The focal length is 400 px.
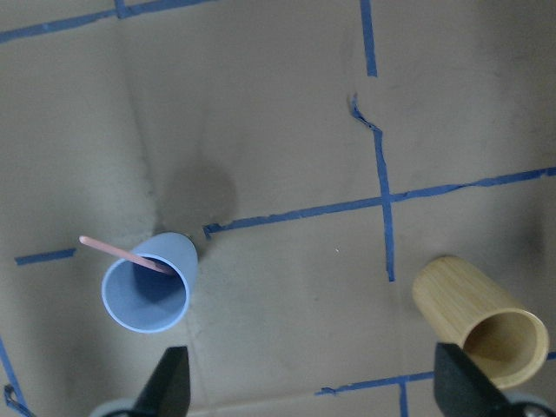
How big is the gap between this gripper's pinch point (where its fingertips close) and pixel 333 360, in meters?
0.368

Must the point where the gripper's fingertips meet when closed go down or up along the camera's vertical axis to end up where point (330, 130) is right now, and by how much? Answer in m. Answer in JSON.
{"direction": "up", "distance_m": 0.140}

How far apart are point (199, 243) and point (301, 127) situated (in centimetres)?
17.4

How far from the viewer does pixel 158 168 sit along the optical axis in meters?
0.436

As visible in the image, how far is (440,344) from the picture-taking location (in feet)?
0.468

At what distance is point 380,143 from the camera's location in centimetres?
43.3

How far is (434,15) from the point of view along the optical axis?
0.401 metres

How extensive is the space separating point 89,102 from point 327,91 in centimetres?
24.9

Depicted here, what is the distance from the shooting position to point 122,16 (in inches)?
15.66

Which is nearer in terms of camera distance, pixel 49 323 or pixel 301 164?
pixel 301 164

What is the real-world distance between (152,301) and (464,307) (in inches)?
12.04

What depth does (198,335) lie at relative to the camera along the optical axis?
488 millimetres

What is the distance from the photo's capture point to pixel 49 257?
461 mm

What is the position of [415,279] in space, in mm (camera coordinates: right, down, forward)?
(156, 87, 472)

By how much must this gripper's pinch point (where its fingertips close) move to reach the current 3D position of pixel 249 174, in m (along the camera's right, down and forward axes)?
(-0.047, -0.095, 0.279)

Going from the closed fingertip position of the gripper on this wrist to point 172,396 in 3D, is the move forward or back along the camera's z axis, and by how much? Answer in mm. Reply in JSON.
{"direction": "back", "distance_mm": 38}

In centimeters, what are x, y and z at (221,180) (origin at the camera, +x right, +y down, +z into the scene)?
(-6.8, -2.8, 44.0)

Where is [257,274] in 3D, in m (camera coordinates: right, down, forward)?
(-0.030, 0.080, 0.468)

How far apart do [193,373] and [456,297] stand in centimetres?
32.5

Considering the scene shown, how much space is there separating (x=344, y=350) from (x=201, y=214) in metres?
0.242

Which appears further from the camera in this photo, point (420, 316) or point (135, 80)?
point (420, 316)

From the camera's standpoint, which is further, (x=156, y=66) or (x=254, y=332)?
(x=254, y=332)

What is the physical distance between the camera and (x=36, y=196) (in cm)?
44.3

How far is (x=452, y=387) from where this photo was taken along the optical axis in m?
0.131

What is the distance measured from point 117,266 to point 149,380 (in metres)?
0.264
